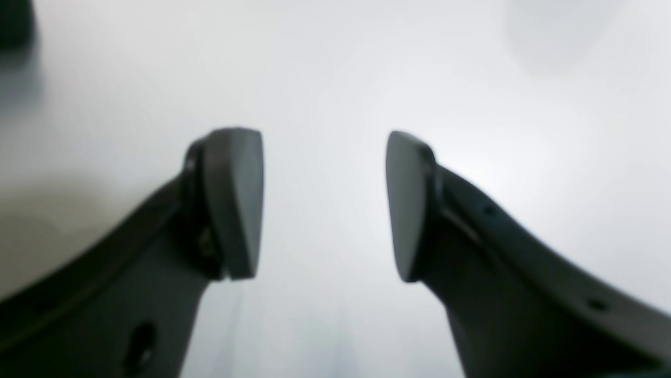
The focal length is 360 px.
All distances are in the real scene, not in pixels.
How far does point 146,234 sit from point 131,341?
0.020 metres

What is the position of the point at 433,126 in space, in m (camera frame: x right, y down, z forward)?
(0.061, -0.039, 0.225)

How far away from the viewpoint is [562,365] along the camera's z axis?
0.175ft

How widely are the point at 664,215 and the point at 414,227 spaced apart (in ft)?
1.009

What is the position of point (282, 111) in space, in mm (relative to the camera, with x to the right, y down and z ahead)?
(-29, -43, 194)

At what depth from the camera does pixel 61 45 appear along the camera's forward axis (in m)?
0.163

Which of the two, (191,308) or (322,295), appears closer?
(191,308)

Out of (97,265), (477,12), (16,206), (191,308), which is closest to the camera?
(97,265)

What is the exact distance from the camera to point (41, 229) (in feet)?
0.491

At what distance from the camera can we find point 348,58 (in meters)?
0.212

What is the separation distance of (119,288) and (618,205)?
0.323 m

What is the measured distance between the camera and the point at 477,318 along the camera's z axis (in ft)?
0.239

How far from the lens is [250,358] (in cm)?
17.1

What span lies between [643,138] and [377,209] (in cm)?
24.3

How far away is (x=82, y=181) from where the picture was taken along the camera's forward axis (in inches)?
6.20

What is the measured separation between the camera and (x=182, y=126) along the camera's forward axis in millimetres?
175

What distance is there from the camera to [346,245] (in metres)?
0.195

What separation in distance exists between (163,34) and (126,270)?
159mm

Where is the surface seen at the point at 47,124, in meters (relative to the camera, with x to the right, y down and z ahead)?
(-0.131, -0.029, 0.156)

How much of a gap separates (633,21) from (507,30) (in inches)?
5.64

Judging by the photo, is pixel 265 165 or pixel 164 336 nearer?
pixel 164 336

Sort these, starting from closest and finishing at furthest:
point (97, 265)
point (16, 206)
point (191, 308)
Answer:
point (97, 265) → point (191, 308) → point (16, 206)

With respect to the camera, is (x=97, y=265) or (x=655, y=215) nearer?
(x=97, y=265)
